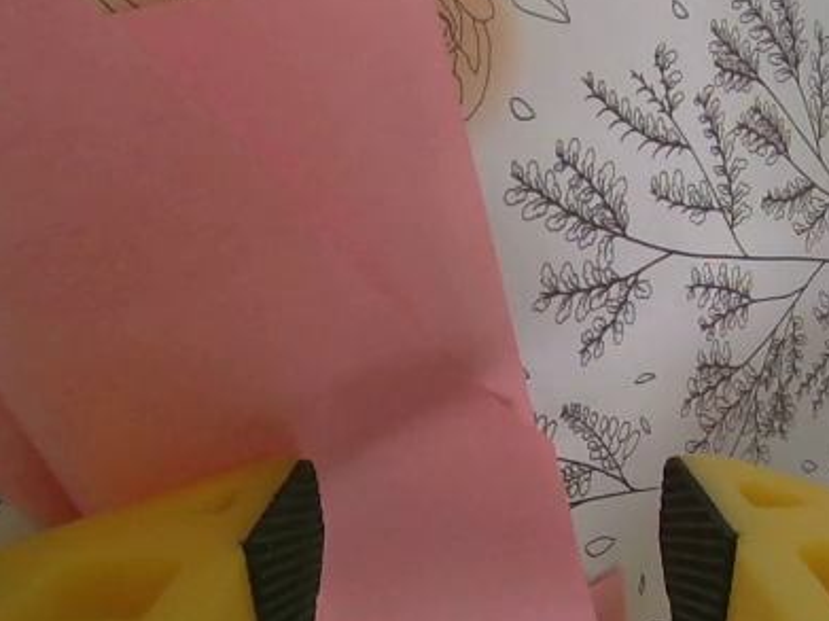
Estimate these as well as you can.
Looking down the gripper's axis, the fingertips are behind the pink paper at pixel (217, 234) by 0.9 centimetres.
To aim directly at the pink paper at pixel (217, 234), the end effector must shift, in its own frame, up.
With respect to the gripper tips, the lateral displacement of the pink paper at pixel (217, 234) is 3.0 centimetres left.
